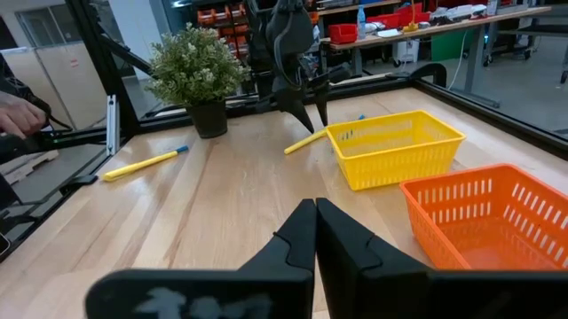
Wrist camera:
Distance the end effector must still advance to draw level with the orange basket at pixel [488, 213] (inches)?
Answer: 6.1 in
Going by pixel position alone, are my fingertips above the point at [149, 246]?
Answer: yes
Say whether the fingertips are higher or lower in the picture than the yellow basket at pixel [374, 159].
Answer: lower
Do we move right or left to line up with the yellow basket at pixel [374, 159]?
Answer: right
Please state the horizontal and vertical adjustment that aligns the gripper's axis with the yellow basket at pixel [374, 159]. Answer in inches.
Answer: right: 3.7 in, down: 2.5 in
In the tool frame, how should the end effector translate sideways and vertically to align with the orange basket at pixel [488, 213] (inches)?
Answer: right: 7.7 in, down: 3.8 in
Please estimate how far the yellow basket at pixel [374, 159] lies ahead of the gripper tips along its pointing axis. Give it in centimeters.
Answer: 22.3 cm
